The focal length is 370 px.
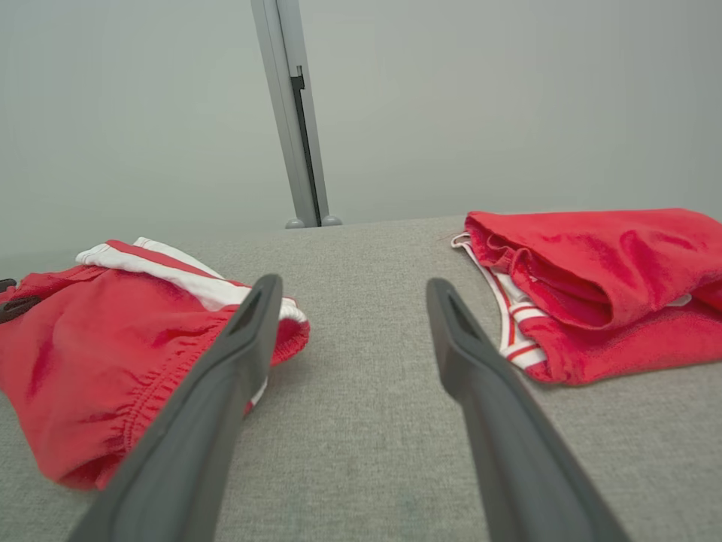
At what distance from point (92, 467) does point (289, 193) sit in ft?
1.825

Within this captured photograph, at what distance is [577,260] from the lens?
9.13 inches

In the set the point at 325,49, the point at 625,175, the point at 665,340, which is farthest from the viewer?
the point at 625,175

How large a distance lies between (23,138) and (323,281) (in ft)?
2.277

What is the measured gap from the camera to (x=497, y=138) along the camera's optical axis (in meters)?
0.591

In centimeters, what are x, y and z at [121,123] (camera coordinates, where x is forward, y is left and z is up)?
(59.9, 40.0, 24.6)

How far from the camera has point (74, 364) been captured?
16.9 centimetres

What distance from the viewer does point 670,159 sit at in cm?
59.4

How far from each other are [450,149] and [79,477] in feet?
1.973

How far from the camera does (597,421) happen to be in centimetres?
17.9

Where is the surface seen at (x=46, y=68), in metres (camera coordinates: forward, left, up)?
(0.555, 0.501, 0.321)

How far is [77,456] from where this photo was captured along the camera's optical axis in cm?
13.9

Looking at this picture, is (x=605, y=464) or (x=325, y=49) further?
(x=325, y=49)

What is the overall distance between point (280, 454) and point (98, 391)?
85 millimetres

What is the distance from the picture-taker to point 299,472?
0.170m

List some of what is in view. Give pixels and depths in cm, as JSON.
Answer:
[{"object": "grey post", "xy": [300, 112], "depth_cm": 59.3}]

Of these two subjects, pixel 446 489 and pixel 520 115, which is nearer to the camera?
pixel 446 489

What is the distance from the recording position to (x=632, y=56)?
1.693ft
